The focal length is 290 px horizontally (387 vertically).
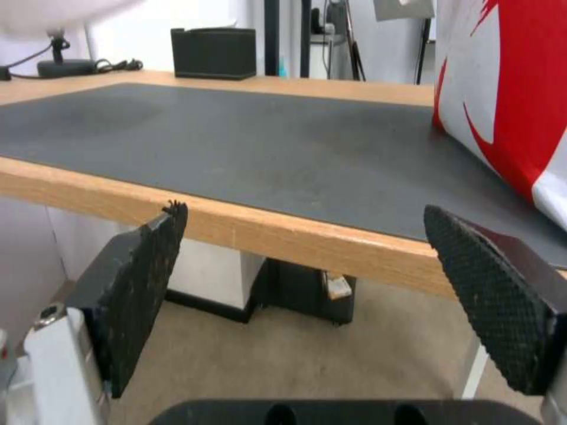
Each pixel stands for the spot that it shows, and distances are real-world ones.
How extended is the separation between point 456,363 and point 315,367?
553 mm

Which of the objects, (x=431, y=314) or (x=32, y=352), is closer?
(x=32, y=352)

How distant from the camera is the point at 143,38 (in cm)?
94.8

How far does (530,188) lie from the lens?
235 mm

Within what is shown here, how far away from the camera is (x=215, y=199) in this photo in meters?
0.270

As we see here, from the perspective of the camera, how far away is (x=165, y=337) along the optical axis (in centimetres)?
121.2

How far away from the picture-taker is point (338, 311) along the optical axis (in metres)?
1.224

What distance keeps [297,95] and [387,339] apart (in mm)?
915

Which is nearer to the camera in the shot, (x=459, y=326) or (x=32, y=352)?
(x=32, y=352)

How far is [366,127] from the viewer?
0.437m

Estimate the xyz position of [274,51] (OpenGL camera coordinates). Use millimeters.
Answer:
(-42, 421, -992)

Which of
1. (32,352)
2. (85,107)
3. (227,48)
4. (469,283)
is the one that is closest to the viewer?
(32,352)

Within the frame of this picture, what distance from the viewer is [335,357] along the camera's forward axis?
1138mm

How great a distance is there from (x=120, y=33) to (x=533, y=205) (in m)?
1.158

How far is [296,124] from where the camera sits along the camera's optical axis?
17.60 inches

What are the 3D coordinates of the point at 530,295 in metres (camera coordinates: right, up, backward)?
(0.064, -0.016, -0.074)

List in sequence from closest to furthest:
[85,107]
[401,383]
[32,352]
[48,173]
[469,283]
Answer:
[32,352]
[469,283]
[48,173]
[85,107]
[401,383]

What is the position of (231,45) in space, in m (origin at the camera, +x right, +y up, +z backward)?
(-0.145, 0.336, -0.759)

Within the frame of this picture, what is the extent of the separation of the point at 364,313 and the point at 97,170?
1198 mm

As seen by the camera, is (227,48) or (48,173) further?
(227,48)

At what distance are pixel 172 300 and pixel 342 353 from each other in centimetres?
79.4

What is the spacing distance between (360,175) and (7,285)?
1.397 meters

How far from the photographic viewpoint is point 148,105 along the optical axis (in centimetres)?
54.6
